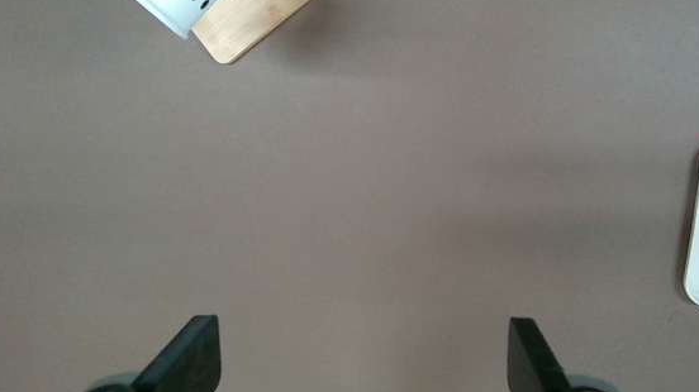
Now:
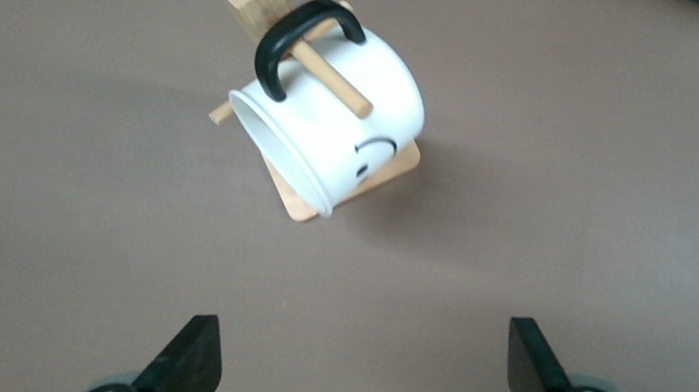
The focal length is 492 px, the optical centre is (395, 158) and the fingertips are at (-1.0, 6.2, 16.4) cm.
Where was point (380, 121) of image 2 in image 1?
out of view
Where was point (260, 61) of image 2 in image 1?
out of view
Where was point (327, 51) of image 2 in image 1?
out of view
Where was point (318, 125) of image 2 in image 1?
out of view
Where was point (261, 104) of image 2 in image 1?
out of view
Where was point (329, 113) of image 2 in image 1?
out of view
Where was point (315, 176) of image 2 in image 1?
[156, 8]
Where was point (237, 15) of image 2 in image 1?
out of view
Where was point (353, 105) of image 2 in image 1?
out of view
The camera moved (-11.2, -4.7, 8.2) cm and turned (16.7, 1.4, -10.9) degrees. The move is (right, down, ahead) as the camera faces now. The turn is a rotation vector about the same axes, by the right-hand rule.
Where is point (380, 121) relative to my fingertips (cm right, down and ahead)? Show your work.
In image 1: out of view, so can't triangulate
Depth ~ 27.6 cm
Right of the camera = (x - centre x) * depth / focal length = (380 - 395) * 27.6 / 492 = -0.8 cm
Down from the camera = (y - centre y) * depth / focal length = (121 - 158) * 27.6 / 492 = -2.1 cm
Offset = (right, down, depth) - fingertips = (-0.8, -2.1, 27.6) - (-1.0, 6.2, 16.4) = (0.2, -8.3, 11.2) cm
Between the fingers? no
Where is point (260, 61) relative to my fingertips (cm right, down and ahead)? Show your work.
In image 1: out of view, so can't triangulate
Depth ~ 24.3 cm
Right of the camera = (x - centre x) * depth / focal length = (260 - 395) * 24.3 / 492 = -6.7 cm
Down from the camera = (y - centre y) * depth / focal length = (61 - 158) * 24.3 / 492 = -4.8 cm
Offset = (right, down, depth) - fingertips = (-6.7, -4.8, 24.3) - (-1.0, 6.2, 16.4) = (-5.7, -11.0, 7.9) cm
Between the fingers? no
